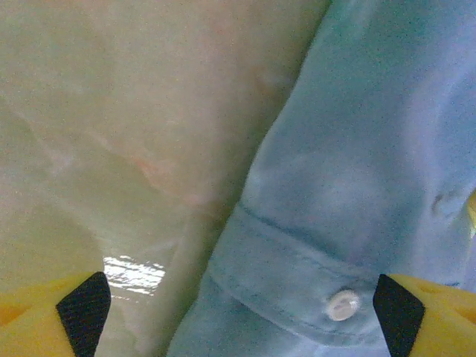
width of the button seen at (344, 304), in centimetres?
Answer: 1.3 centimetres
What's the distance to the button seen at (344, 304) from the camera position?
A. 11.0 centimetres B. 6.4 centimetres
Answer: A
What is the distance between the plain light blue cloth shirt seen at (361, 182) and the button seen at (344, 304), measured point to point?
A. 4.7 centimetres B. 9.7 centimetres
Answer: A
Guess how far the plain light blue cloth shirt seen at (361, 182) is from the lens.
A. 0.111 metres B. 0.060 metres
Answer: A
